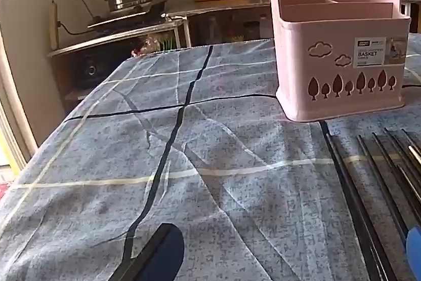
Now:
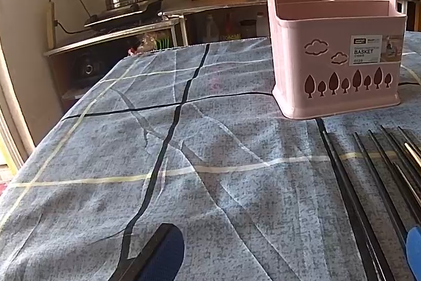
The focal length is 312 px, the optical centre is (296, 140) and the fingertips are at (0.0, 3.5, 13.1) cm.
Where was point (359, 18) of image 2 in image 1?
[362, 20]
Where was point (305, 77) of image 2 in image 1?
[309, 79]
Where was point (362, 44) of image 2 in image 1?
[365, 46]
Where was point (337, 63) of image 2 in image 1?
[340, 65]
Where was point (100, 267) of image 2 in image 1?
[102, 270]
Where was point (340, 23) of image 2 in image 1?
[344, 25]
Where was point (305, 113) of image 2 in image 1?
[309, 115]
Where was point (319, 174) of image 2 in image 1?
[323, 177]
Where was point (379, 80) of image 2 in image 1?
[383, 83]
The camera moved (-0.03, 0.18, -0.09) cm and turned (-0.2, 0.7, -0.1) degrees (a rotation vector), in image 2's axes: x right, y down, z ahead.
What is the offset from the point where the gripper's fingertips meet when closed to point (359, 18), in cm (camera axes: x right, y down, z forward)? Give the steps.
Same point in image 1: (362, 20)
Lens distortion: too large to triangulate
Depth ≈ 30.3 cm
Right of the camera ≈ 6.5 cm
Down from the camera ≈ -12.7 cm
From the fingertips = (right, down, depth) − fingertips = (6.5, -12.7, 30.3) − (0.0, 3.5, 13.1) = (6.5, -16.2, 17.2) cm
If I closed now, would that point be between the fingertips? no
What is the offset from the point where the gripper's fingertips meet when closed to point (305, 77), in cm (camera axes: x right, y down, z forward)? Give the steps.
Same point in image 1: (309, 79)
Lens distortion: small
Without the rotation = (309, 79) rotated by (0.2, -0.7, 0.1) degrees = (305, 78)
Disparity in y = 78 − 77 = 1 px, too small to triangulate
Depth ≈ 32.7 cm
Right of the camera ≈ 1.0 cm
Down from the camera ≈ -6.8 cm
From the fingertips = (right, down, depth) − fingertips = (1.0, -6.8, 32.7) − (0.0, 3.5, 13.1) = (1.0, -10.3, 19.6) cm
If I closed now, would that point be between the fingertips? no
